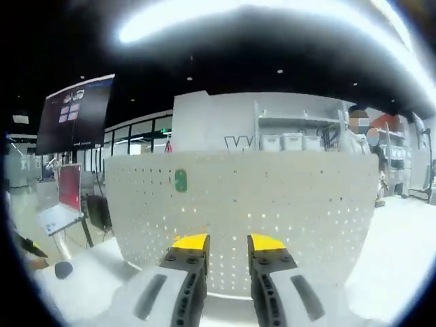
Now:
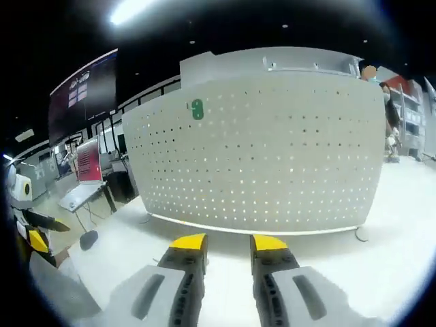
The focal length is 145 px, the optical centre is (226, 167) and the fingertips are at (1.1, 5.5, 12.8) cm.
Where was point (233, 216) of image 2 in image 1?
[220, 279]
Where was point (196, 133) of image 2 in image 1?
[178, 205]
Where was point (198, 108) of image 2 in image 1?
[181, 180]
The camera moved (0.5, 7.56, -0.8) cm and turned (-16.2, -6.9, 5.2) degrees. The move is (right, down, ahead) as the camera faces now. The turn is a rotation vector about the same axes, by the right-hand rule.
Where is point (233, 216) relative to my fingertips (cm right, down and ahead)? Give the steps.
Same point in image 1: (220, 279)
Lens distortion: too large to triangulate
Estimated depth ~ 34.5 cm
Right of the camera ~ 1.7 cm
Down from the camera ~ 12.4 cm
From the fingertips = (right, down, depth) - fingertips = (1.7, 12.4, 34.5) - (1.1, 5.5, 12.8) = (0.6, 6.9, 21.7) cm
If I closed now, would that point be between the fingertips? no
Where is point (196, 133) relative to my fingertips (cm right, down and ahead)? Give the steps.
Same point in image 1: (178, 205)
Lens distortion: too large to triangulate
Estimated depth ~ 29.8 cm
Right of the camera ~ -6.4 cm
Down from the camera ~ -7.2 cm
From the fingertips = (right, down, depth) - fingertips = (-6.4, -7.2, 29.8) - (1.1, 5.5, 12.8) = (-7.5, -12.7, 17.0) cm
If I closed now, would that point be between the fingertips? no
